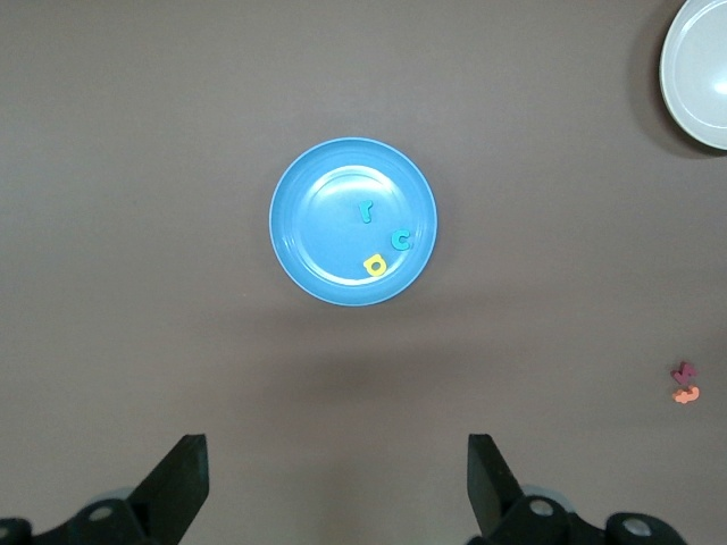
the blue plate at pixel (352,207) camera range (inches) = 21.0
wrist-cam vertical offset from the gripper's centerline to the blue plate at pixel (352,207) (inches) = up by 4.5
